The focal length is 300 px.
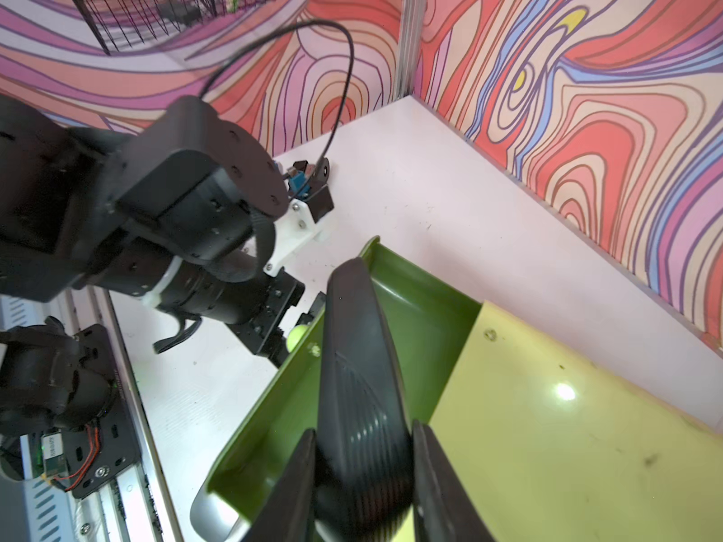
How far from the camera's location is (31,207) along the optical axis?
0.465 feet

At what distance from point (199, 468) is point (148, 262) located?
302mm

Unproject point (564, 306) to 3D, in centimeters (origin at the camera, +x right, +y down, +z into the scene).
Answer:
(32.1, 5.3, 47.2)

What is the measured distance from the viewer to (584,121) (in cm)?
48.2

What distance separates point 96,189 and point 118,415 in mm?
350

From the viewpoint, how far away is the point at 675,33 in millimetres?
365

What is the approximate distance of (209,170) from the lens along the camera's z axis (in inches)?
5.99

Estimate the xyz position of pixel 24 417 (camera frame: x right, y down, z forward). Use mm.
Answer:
(-332, 135, 307)

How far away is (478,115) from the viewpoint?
2.091 feet

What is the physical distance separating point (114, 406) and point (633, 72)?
80.7 centimetres

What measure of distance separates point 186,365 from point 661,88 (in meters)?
0.732

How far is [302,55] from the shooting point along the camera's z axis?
585 millimetres

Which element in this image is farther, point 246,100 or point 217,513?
point 246,100

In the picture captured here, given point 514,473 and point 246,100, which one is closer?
point 514,473

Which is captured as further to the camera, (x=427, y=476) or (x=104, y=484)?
(x=104, y=484)

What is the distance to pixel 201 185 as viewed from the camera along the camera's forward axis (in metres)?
0.157

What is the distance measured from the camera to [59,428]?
0.375m
